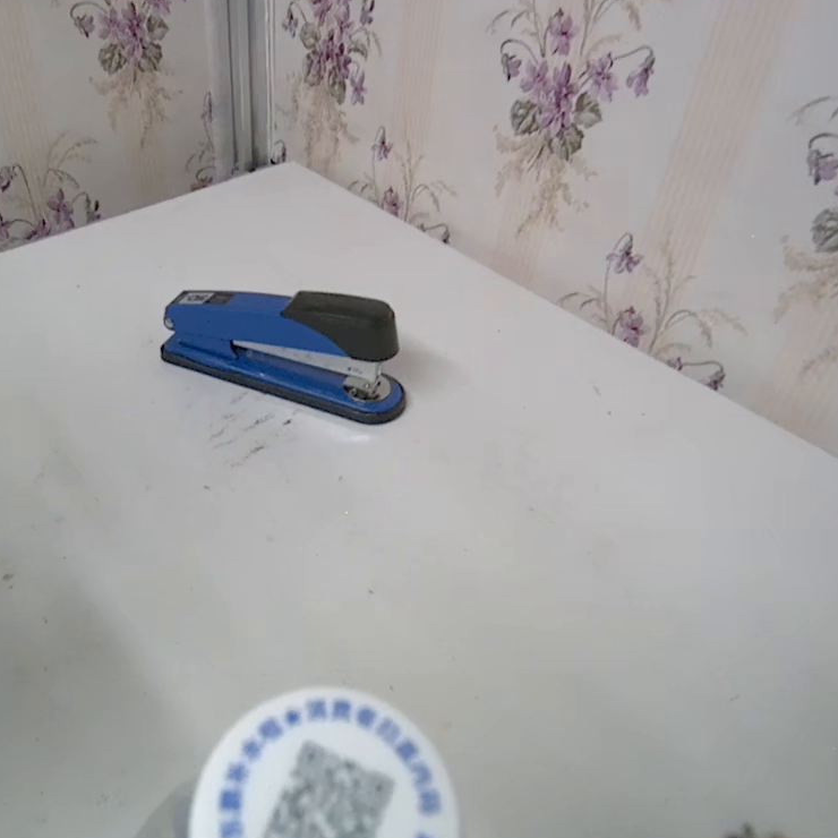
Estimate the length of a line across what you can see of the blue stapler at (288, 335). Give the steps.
Physical size ~ 5.7 cm
Edges: (279, 396), (295, 295)
Size in pixels = sqrt((295 - 279)**2 + (396 - 295)**2) = 102 px
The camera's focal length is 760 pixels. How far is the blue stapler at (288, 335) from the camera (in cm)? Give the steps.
Depth = focal length * physical size / size in pixels = 760 * 5.7 / 102 = 42.5 cm
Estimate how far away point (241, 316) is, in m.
0.45
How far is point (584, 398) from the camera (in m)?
0.46
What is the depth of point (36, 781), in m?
0.29
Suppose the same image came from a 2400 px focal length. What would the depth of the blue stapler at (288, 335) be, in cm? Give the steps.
Depth = focal length * physical size / size in pixels = 2400 * 5.7 / 102 = 134.1 cm
